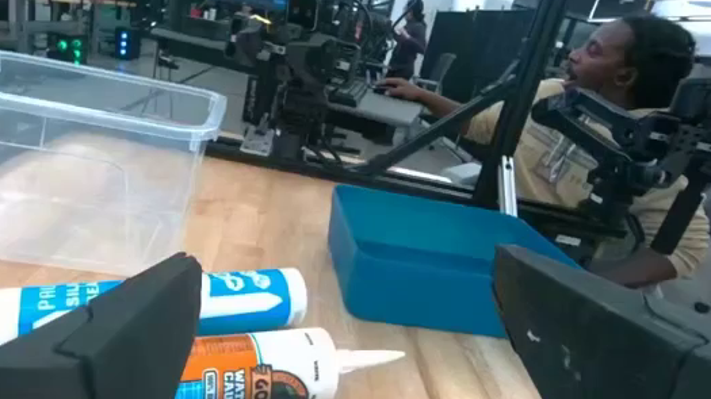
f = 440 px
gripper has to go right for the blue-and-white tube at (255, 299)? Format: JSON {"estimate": false}
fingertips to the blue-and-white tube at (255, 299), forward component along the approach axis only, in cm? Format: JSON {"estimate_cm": 18.5}
